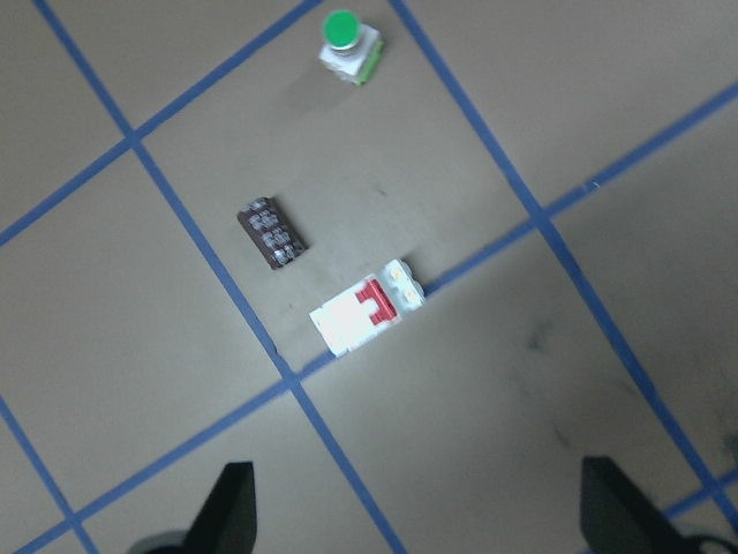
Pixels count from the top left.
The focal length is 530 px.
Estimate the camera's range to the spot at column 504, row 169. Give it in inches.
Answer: approx. 16.3 inches
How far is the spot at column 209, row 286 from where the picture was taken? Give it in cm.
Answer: approx. 44.8 centimetres
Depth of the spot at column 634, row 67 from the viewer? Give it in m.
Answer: approx. 0.399 metres
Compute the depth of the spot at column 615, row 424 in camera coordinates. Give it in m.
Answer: approx. 0.417 metres
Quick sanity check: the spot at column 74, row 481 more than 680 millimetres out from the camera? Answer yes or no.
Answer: no
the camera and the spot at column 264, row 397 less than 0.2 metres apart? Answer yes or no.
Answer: no
